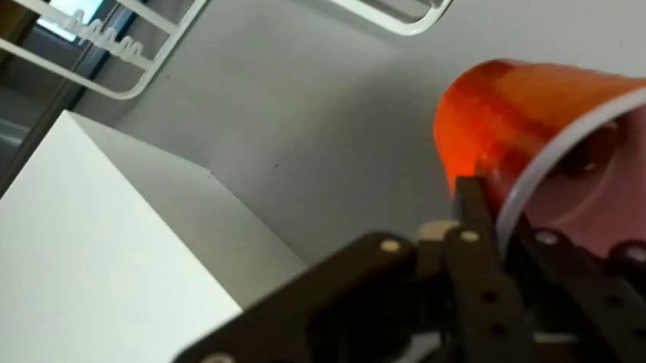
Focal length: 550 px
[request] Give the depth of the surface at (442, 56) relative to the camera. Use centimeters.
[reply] 80
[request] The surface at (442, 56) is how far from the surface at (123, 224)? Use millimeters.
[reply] 490
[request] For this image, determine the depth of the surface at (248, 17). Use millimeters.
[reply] 1050
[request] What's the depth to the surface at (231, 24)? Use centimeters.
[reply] 107
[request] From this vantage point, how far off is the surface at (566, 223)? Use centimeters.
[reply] 22
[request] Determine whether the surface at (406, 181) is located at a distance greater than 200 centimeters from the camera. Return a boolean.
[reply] false
